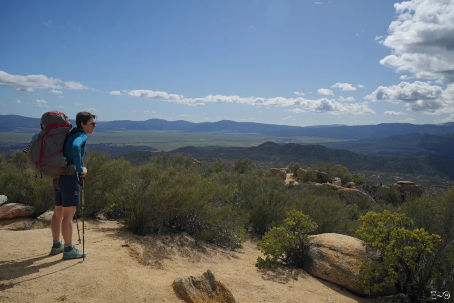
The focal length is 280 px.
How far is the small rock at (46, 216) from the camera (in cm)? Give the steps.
Endpoints: (37, 217), (52, 217)
Real size: about 34.5 cm
Apparent size = 52 - 37 = 15 px
Depth = focal length * real size / apparent size = 280 * 34.5 / 15 = 644.0 cm
